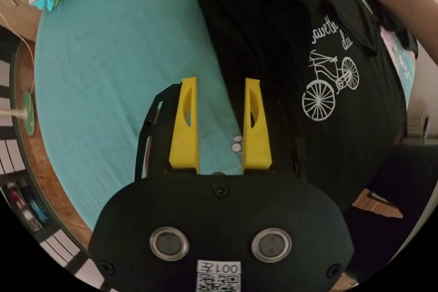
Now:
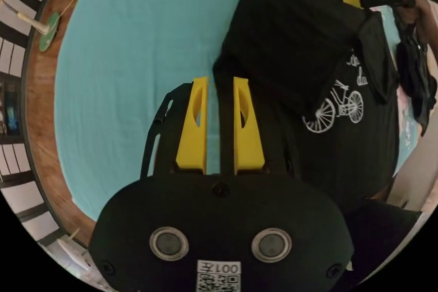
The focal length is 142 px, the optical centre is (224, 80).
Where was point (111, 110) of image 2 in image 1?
[116, 184]
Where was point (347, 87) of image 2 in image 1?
[336, 59]
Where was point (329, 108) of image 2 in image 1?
[327, 89]
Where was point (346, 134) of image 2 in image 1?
[351, 104]
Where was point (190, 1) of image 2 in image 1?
[138, 38]
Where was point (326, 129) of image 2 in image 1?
[331, 112]
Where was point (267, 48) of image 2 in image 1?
[241, 57]
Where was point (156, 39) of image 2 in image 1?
[121, 97]
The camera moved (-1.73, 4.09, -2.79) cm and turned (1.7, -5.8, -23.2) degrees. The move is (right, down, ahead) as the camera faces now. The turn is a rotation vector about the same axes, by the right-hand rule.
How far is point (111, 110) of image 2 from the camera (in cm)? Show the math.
Match in image 1: (116, 184)
Lens distortion: too large to triangulate
Estimated depth: about 19.1 cm
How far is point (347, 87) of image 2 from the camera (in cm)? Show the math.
Match in image 1: (336, 59)
Lens distortion: too large to triangulate
Estimated depth: about 22.3 cm
